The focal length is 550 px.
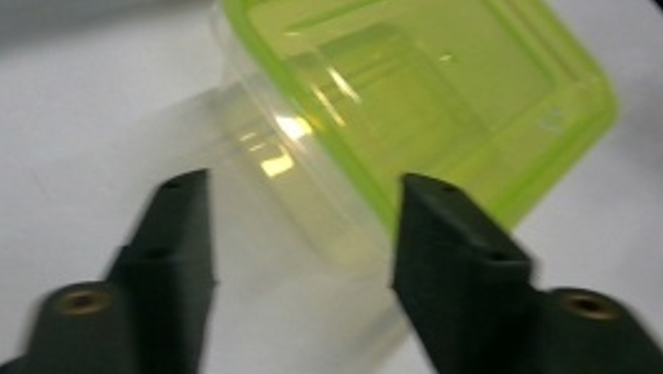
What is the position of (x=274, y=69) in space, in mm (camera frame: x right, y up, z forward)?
(-16, 33, 154)

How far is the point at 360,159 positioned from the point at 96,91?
3.65 inches

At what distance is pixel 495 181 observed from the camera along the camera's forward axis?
0.610 ft

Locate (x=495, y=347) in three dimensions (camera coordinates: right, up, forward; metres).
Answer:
(0.022, -0.022, 0.077)

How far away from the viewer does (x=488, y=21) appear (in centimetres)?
23.1

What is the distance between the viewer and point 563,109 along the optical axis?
22.3cm

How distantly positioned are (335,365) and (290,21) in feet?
0.365

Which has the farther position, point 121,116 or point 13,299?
point 121,116

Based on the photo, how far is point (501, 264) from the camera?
2.92 inches

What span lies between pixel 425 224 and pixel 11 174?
122 millimetres

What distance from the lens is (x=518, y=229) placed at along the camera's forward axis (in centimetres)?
25.1

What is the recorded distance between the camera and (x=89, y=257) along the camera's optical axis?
0.149 meters

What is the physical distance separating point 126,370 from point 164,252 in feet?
0.063

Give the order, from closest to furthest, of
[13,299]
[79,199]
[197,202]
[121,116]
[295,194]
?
[197,202] → [13,299] → [79,199] → [121,116] → [295,194]

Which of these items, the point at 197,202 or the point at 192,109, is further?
the point at 192,109

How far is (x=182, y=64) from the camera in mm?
200

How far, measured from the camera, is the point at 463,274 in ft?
0.257

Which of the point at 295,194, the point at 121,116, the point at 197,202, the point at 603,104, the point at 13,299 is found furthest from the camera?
the point at 603,104

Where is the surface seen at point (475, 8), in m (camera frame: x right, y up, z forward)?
(0.056, 0.070, 0.231)

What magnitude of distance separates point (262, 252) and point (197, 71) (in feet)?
0.242

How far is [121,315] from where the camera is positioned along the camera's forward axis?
0.222 ft

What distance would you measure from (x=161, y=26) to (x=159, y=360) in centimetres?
16.0

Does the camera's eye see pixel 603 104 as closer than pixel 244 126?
No
